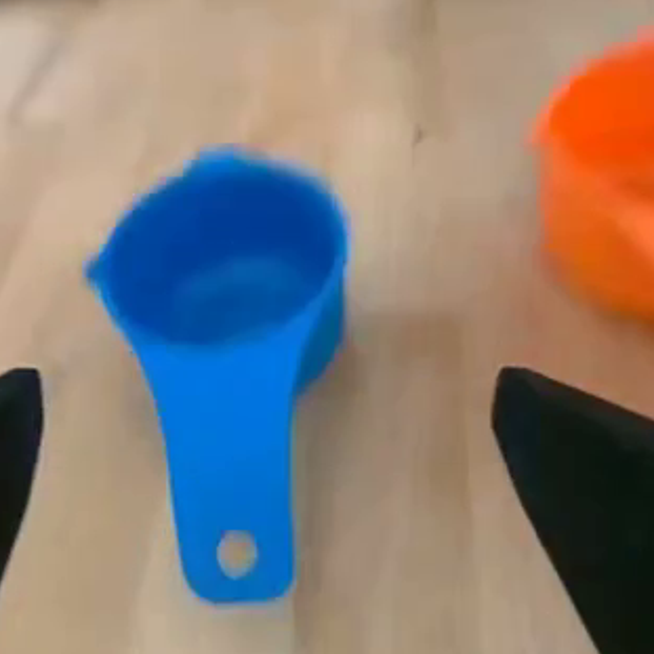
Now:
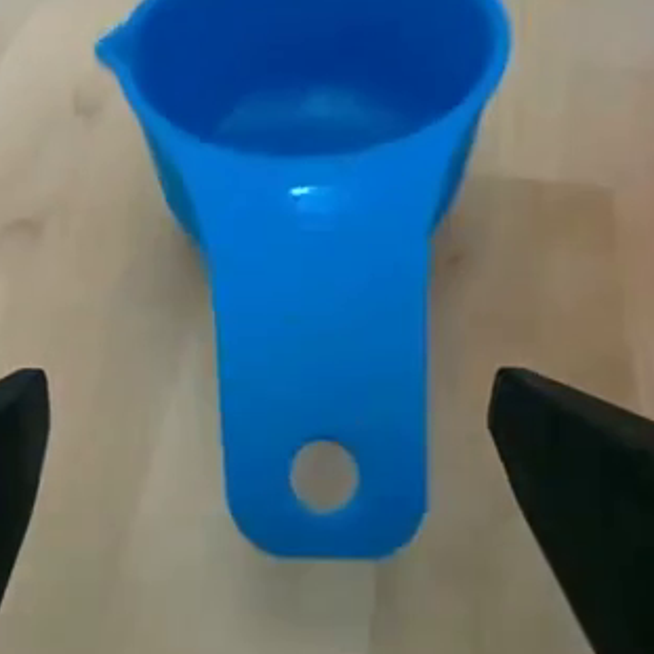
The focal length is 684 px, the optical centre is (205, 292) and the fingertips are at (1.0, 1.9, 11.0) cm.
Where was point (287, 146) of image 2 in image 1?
[216, 323]
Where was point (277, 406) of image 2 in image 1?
[209, 510]
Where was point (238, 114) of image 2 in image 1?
[190, 289]
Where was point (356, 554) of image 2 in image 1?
[257, 601]
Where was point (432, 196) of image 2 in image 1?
[295, 364]
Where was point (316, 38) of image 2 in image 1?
[235, 232]
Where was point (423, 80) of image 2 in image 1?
[302, 261]
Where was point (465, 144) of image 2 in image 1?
[336, 308]
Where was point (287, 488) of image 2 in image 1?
[216, 562]
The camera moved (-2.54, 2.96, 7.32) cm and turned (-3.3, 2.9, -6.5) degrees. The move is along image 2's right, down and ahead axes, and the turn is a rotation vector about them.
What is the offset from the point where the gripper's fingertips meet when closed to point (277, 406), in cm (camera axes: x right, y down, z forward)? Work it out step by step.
Match in image 1: (209, 510)
Lens distortion: small
Without the rotation = (209, 510) rotated by (3.3, -2.9, 6.5) degrees = (152, 465)
Parallax in x = 152 - 277 = -125 px
Pixels from centre = 152 - 205 = -53 px
Depth = (focal length * move right - pixels from centre * move ahead) / parallax = (684 * (-2.54) - (-53) * 7.32) / (-125) = (-1737.36 - (-387.96)) / (-125) = -1349.4 / (-125) = 10.8 cm
Right of the camera = (x - centre x) * depth / focal length = (277 - 205) * 10.8 / 684 = 1.1 cm
Down from the camera = (y - centre y) * depth / focal length = (406 - 292) * 10.8 / 684 = 1.8 cm
Offset = (right, down, depth) - fingertips = (1.1, 1.8, 10.8) - (1.0, 1.9, 11.0) = (0.1, -0.1, -0.2) cm
Would closing now pinch that exact spot? yes
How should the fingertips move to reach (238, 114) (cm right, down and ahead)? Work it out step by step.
Match in image 1: (190, 289)
Lens distortion: small
Without the rotation = (190, 289) rotated by (3.3, -2.9, 6.5) degrees = (158, 246)
Parallax in y = 246 - 114 = 132 px
Pixels from centre = 246 - 292 = -46 px
Depth = (focal length * move down - pixels from centre * move ahead) / parallax = (684 * 2.96 - (-46) * 7.32) / 132 = (2024.64 - (-336.72)) / 132 = 2361.36 / 132 = 17.9 cm
Right of the camera = (x - centre x) * depth / focal length = (238 - 205) * 17.9 / 684 = 0.9 cm
Down from the camera = (y - centre y) * depth / focal length = (114 - 292) * 17.9 / 684 = -4.7 cm
Offset = (right, down, depth) - fingertips = (0.9, -4.7, 17.9) - (1.0, 1.9, 11.0) = (-0.1, -6.6, 6.9) cm
Would closing now pinch that exact spot? no
